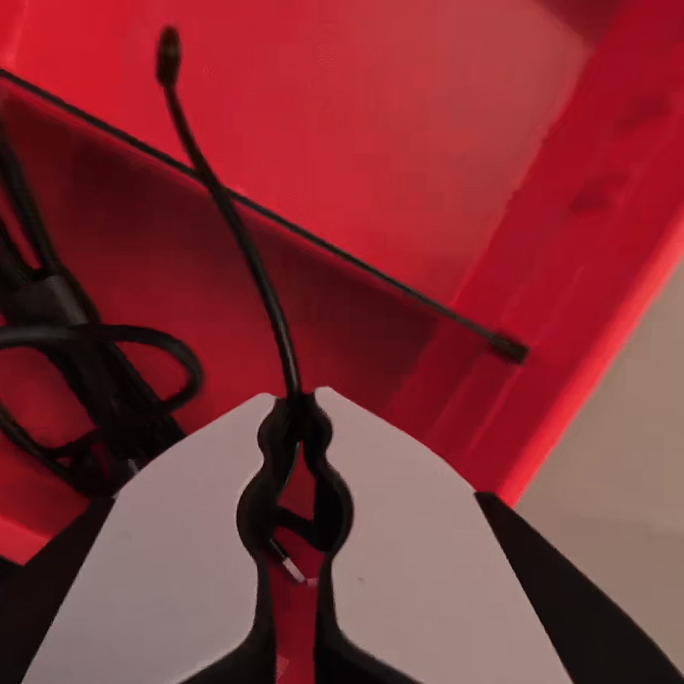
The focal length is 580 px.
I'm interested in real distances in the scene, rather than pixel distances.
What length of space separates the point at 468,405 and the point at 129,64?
0.167 m

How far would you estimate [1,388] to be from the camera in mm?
235

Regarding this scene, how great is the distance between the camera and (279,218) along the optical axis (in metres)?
0.179

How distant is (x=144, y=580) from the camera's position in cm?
7.5

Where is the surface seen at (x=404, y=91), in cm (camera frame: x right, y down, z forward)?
(2.0, -8.5, 22.5)

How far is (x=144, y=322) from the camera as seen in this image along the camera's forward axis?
0.233m

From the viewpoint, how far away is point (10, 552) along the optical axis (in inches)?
7.60

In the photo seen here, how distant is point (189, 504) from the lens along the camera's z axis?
0.294ft

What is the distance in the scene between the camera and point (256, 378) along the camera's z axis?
0.780ft

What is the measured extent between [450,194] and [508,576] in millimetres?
174

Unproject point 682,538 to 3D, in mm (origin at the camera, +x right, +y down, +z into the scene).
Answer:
(148, 88, 256)

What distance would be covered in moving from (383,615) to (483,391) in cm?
11.0

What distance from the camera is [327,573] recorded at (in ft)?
0.256

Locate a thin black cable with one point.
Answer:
[243, 219]
